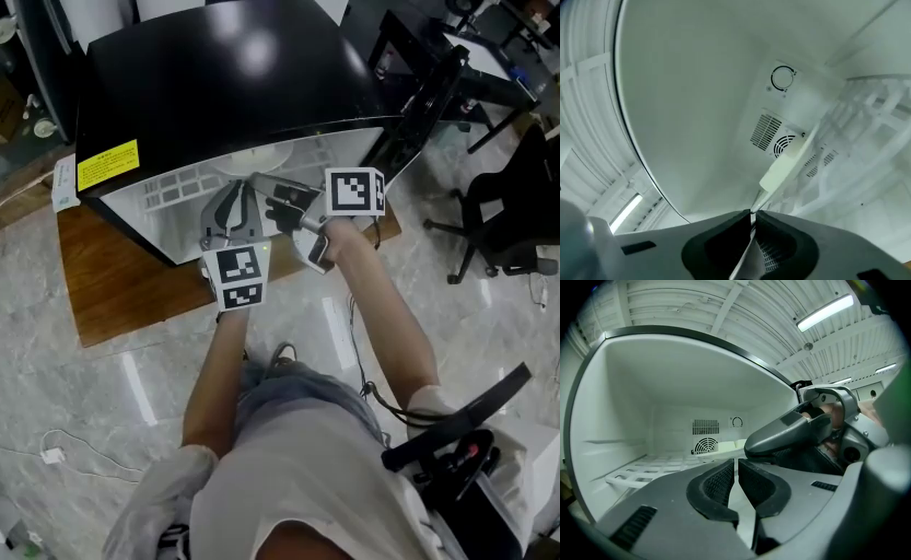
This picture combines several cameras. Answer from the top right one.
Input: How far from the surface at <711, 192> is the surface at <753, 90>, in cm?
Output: 28.1 cm
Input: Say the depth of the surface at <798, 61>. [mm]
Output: 153 mm
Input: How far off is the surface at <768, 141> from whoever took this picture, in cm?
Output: 25.3 cm
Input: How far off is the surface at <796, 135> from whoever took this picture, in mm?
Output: 213 mm
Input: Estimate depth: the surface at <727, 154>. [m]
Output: 0.325 m
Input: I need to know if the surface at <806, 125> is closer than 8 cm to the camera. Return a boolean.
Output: false
